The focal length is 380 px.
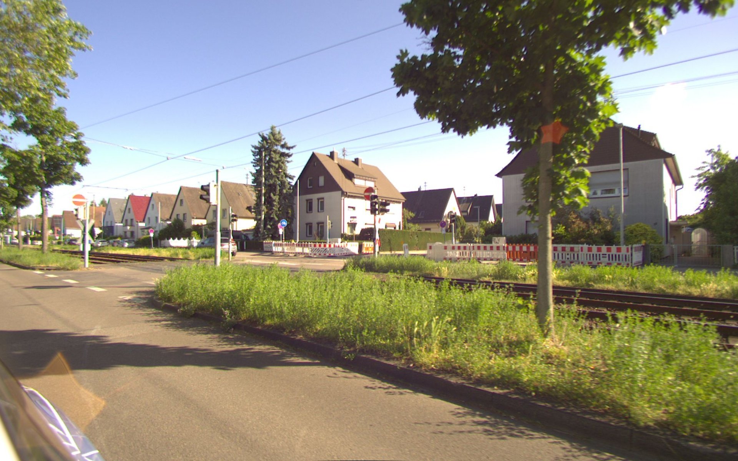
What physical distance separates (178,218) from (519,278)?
6955 cm

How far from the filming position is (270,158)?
43.0m

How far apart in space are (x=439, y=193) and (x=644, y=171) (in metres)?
41.0

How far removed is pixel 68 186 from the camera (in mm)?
26202

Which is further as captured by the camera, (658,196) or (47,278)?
(658,196)

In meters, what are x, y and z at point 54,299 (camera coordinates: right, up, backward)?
(-7.98, -1.75, -9.89)

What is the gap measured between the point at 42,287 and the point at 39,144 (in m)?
18.9

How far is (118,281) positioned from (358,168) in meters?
37.8

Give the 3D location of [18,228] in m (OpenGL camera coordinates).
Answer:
(-27.32, 0.08, -30.38)

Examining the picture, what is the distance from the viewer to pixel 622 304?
9274 millimetres

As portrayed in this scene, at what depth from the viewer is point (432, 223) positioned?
60.5 m

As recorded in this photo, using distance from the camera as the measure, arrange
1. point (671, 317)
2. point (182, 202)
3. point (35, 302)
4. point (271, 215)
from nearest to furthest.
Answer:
point (671, 317), point (35, 302), point (271, 215), point (182, 202)

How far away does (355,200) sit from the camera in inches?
1724

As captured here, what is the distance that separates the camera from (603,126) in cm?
424

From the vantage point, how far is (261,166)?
4402 cm

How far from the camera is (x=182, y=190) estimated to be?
69115 millimetres

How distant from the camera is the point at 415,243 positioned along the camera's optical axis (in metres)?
43.3

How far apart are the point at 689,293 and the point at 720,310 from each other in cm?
123

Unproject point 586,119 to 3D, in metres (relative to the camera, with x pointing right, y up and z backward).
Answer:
(2.53, 1.21, -4.34)

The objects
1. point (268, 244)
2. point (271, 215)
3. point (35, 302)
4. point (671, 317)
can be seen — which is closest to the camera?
point (671, 317)

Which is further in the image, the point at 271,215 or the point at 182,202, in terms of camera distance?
the point at 182,202

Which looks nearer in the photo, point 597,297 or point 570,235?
point 597,297

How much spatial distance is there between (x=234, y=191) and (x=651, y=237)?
5433cm
